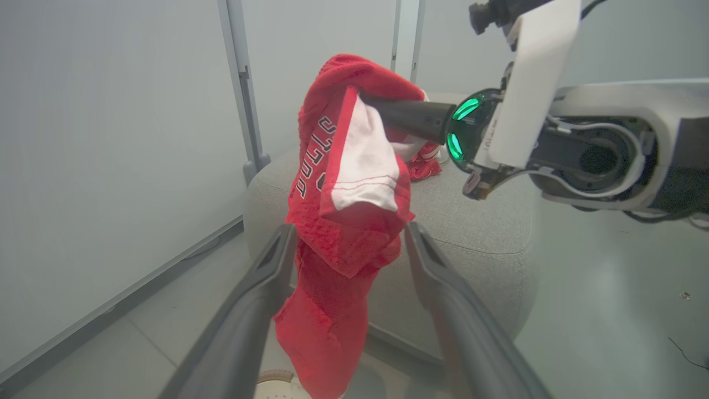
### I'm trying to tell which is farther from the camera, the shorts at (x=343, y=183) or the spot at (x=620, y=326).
the spot at (x=620, y=326)

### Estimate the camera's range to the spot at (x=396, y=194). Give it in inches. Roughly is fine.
6 in

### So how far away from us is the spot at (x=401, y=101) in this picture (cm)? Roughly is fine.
18 cm

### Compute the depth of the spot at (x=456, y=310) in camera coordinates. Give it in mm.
64 mm

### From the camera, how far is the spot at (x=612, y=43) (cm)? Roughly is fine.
107 cm

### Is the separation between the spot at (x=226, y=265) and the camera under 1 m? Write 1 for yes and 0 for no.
1

